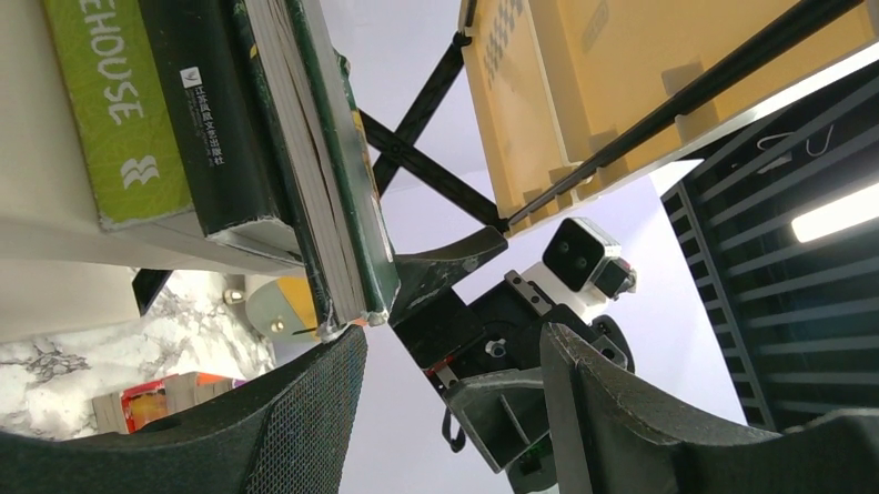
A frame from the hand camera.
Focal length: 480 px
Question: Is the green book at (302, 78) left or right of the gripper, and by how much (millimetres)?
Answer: 33 millimetres left.

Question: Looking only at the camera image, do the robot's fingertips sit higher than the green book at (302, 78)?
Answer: No.

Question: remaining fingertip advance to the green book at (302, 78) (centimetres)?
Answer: 2.7 centimetres.

